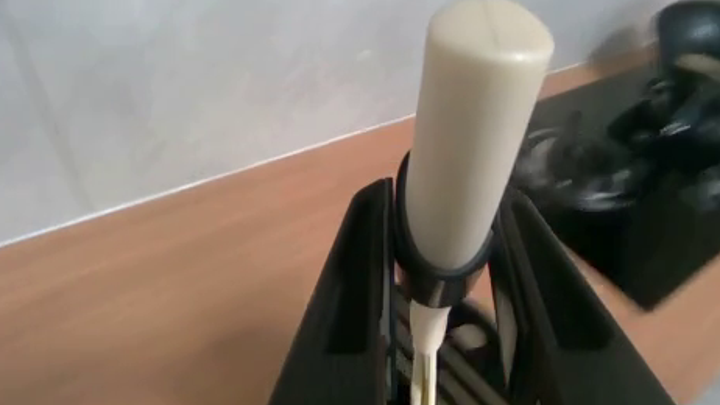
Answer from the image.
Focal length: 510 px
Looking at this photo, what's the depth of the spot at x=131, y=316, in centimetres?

56 centimetres.

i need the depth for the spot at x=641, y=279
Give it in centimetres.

63 centimetres.

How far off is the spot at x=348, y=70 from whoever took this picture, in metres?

0.82 metres.

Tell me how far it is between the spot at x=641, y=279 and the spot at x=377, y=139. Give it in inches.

19 inches.

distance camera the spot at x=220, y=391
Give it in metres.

0.50 metres.

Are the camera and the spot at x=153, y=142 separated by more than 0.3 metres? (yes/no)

Yes.

